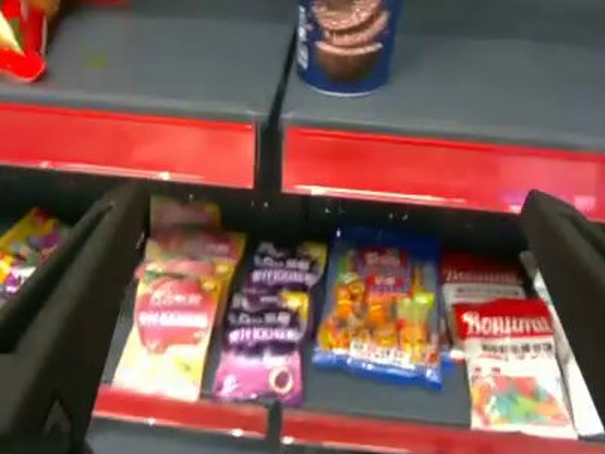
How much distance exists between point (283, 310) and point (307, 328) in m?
0.041

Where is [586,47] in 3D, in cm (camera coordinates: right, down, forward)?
(22.4, -14.2, 38.9)

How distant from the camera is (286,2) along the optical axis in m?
0.429

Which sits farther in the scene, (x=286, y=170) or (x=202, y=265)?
(x=202, y=265)

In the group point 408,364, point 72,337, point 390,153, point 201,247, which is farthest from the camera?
point 201,247

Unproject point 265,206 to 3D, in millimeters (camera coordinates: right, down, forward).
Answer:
(-58, -32, 767)

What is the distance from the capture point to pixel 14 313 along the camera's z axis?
83 mm

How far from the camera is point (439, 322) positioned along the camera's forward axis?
656 mm

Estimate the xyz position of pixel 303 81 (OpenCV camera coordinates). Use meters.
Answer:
(0.000, -0.097, 0.329)

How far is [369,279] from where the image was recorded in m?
0.681

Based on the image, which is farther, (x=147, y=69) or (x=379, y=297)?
(x=379, y=297)

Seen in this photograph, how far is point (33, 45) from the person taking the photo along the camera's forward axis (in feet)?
1.101

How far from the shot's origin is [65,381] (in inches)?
3.18

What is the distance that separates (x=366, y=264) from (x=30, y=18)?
49.6cm

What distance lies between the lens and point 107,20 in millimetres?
399

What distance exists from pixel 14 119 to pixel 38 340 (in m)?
0.290

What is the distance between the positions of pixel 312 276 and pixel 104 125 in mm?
438

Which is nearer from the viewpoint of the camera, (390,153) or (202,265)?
(390,153)

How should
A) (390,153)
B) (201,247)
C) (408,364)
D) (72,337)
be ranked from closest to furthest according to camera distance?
(72,337)
(390,153)
(408,364)
(201,247)

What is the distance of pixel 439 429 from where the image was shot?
0.586 metres

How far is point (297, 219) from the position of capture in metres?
0.763

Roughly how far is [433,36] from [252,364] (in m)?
0.425

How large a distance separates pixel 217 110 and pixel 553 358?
53.3cm
